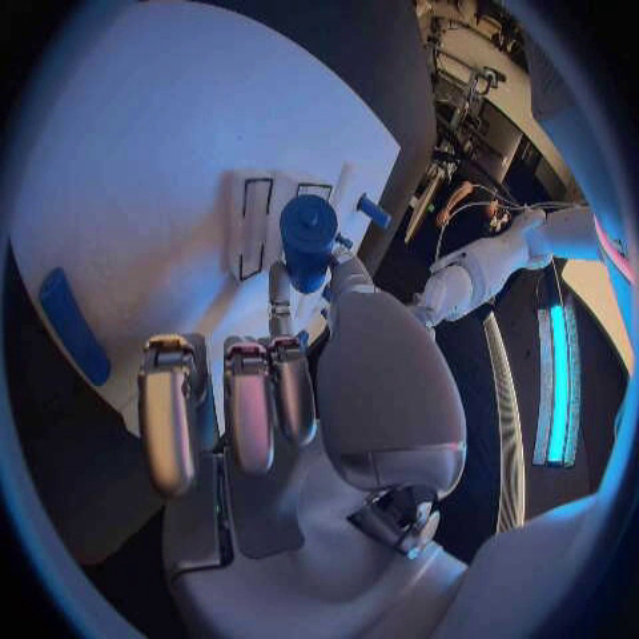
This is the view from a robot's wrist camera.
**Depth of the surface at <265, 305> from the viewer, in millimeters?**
173 millimeters

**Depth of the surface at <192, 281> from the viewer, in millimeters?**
93 millimeters

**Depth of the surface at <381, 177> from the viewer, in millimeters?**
229 millimeters

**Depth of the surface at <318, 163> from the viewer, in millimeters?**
123 millimeters

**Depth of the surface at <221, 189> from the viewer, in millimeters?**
79 millimeters

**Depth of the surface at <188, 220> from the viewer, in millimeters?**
73 millimeters

